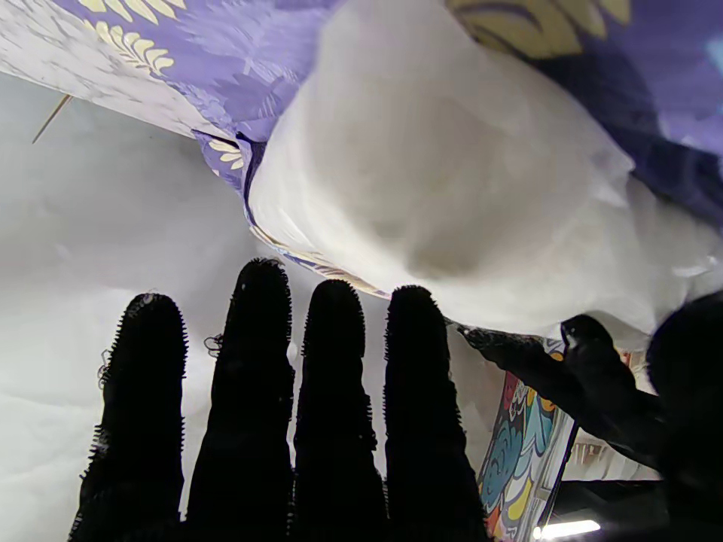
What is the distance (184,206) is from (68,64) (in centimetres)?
32.2

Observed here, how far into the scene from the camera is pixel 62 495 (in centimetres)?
62.2

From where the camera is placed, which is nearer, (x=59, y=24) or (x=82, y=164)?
(x=59, y=24)

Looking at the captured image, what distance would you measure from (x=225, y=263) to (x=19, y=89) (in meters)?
0.370

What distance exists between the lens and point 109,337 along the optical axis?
1.947ft

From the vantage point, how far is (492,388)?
3.757ft

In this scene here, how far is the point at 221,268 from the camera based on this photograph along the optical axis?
70.9 cm

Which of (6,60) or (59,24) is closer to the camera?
(59,24)

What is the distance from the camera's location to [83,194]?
53.9 cm

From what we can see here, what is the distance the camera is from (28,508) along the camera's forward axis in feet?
1.927

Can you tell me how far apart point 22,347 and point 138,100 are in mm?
385

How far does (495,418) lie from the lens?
3.818ft

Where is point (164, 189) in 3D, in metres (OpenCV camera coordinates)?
(-0.303, -0.126, 0.609)

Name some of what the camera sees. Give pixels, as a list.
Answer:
- pillow (438, 165)

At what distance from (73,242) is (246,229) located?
277 mm

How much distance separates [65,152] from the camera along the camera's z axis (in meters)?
0.520

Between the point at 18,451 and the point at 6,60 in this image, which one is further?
the point at 18,451

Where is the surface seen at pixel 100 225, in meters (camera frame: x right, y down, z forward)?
(-0.373, -0.065, 0.555)
